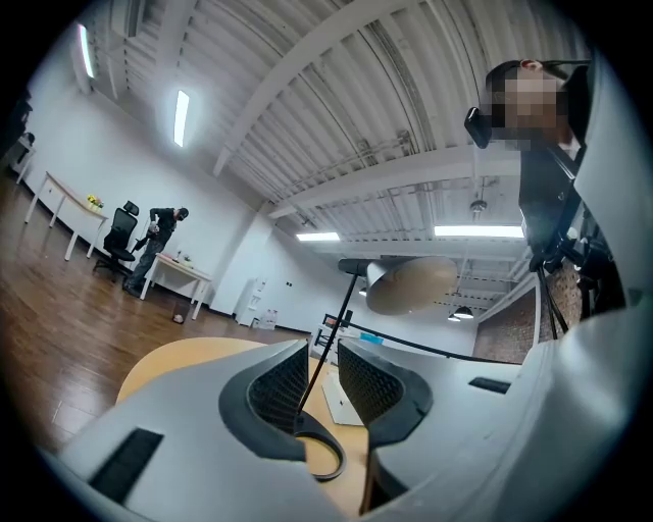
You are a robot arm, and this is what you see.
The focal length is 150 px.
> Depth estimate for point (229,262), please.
Point (229,262) sits about 3149 millimetres away.
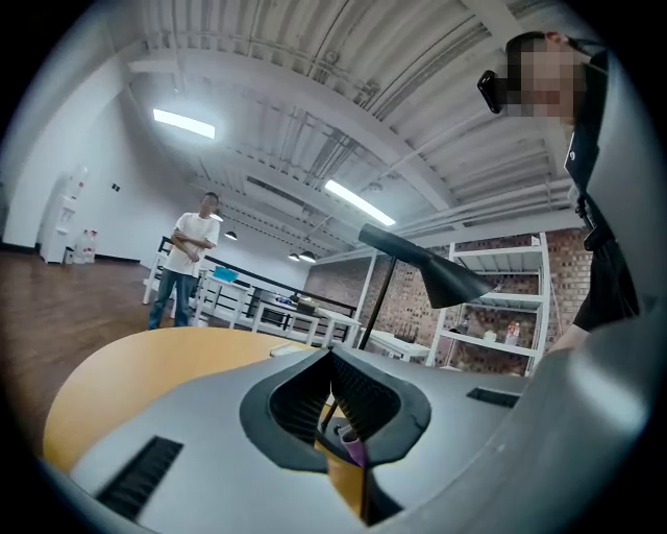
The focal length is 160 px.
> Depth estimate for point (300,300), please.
Point (300,300) sits about 2087 millimetres away.
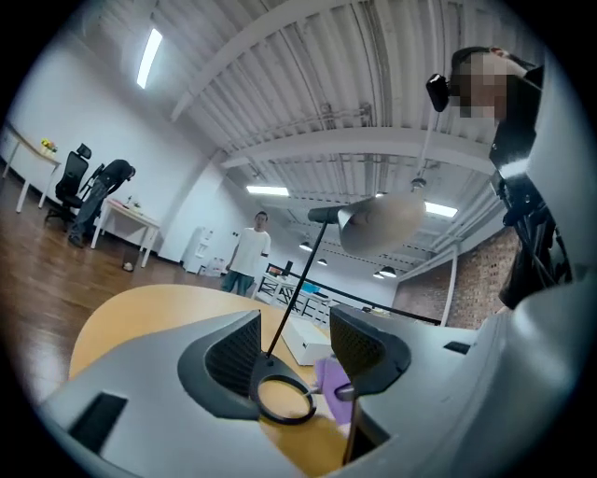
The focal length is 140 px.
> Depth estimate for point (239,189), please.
Point (239,189) sits about 3861 millimetres away.
